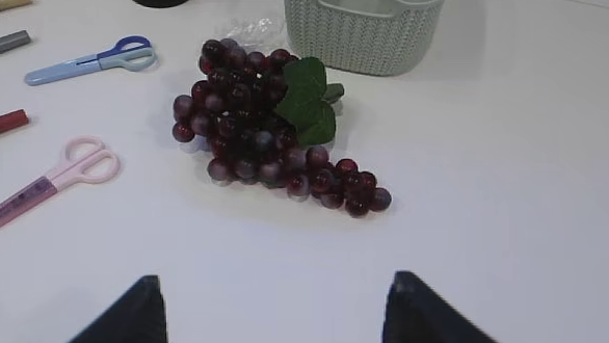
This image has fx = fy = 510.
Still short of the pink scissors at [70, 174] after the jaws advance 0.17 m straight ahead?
yep

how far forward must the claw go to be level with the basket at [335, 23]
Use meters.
0.381 m

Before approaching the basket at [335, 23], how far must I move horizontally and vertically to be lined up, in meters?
0.063 m to the right, then 0.011 m up

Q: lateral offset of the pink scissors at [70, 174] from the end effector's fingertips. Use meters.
0.158 m to the left

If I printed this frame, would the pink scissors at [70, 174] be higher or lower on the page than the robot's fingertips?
higher

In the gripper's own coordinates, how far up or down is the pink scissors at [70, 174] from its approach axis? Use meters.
0.092 m down

